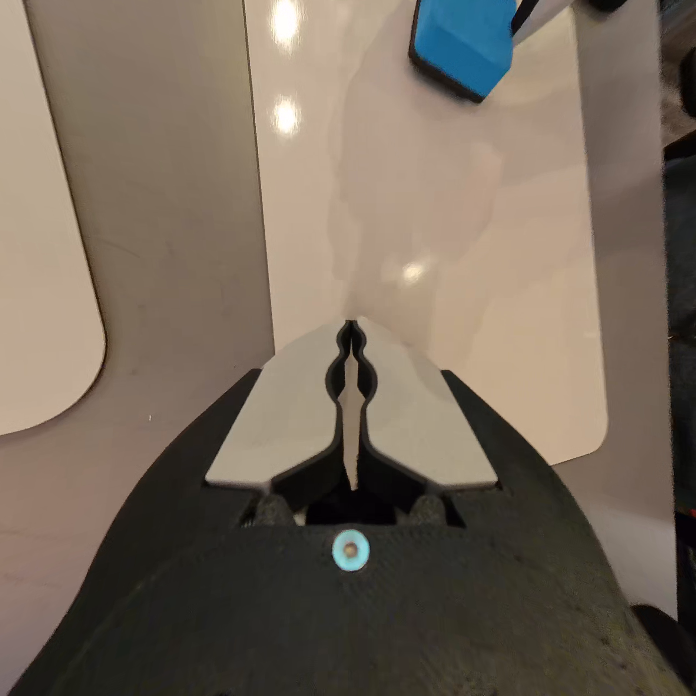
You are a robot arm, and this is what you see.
point (205, 253) distance from lens - 5 inches
point (575, 265) distance from lens - 8 inches
point (245, 52) distance from lens - 5 inches
point (40, 351) distance from lens - 4 inches
point (573, 487) distance from lens - 8 inches
point (243, 123) distance from lens - 5 inches
